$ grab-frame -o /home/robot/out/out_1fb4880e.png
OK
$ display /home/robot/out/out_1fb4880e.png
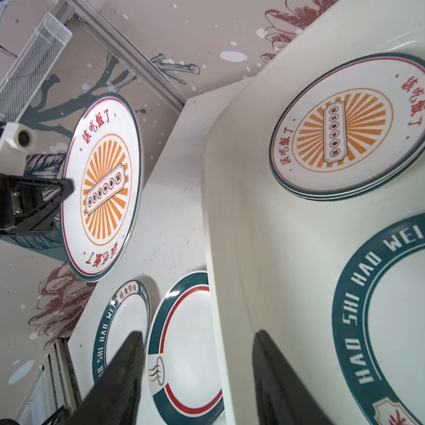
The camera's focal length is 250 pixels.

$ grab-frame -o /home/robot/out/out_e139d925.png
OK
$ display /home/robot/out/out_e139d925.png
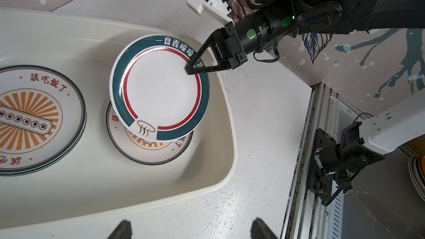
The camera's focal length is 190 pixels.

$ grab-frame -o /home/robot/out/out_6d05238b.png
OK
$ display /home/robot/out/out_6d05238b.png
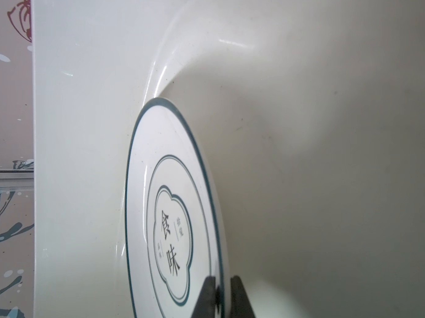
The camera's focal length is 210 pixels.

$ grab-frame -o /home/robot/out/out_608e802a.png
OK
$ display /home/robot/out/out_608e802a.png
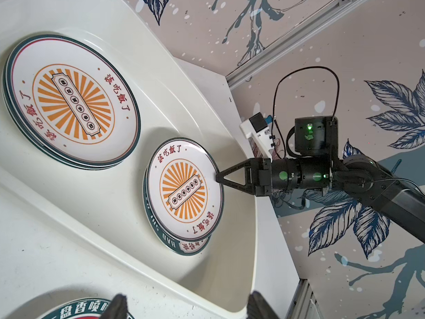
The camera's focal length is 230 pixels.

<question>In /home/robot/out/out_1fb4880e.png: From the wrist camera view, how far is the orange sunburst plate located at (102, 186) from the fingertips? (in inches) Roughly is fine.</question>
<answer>9 inches, roughly.</answer>
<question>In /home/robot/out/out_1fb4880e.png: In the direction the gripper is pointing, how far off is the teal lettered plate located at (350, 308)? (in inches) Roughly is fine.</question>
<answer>4 inches.</answer>
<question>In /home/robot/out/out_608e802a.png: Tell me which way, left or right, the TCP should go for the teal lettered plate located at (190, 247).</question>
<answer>The teal lettered plate located at (190, 247)? right.</answer>
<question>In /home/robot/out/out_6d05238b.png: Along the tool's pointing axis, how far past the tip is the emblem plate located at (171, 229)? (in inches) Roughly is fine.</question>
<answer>2 inches more.</answer>
